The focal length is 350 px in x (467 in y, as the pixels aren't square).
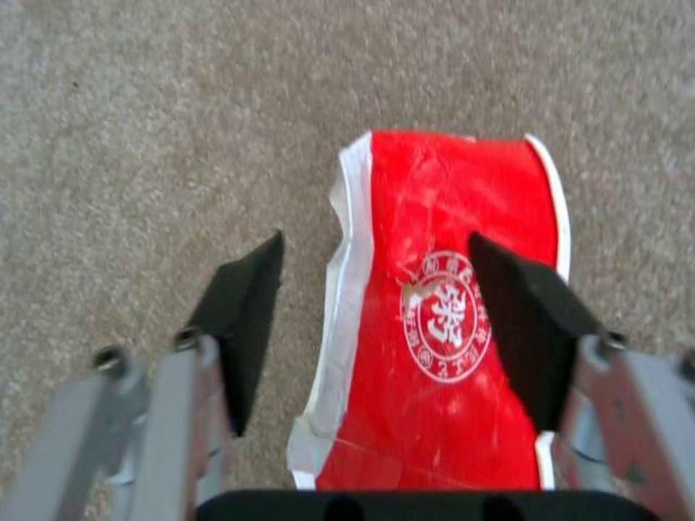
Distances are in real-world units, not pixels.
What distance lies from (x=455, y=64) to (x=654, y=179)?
0.108m

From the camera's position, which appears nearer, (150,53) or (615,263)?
(615,263)

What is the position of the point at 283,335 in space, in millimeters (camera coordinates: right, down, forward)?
(-34, 30, 183)

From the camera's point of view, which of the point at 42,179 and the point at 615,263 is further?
the point at 42,179

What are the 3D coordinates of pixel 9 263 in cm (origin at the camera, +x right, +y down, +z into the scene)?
(-21.1, 0.2, 21.6)

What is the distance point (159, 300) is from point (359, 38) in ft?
0.537

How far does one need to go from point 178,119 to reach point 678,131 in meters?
0.275

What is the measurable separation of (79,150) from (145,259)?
81 mm

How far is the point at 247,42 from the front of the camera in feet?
0.732

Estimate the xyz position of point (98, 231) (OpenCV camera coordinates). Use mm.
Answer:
(-152, -13, 211)

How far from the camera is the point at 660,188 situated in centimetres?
16.9

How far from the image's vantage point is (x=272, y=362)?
0.181 m

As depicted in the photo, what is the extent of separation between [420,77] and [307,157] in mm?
73

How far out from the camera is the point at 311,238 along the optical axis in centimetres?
19.1

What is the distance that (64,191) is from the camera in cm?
22.1

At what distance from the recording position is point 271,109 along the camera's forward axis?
210 millimetres

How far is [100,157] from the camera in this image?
0.222 meters

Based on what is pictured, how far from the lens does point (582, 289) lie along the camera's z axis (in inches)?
6.51

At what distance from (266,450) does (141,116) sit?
17.5 cm

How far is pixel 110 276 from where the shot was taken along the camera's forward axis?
20.4cm

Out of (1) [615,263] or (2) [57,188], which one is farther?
(2) [57,188]
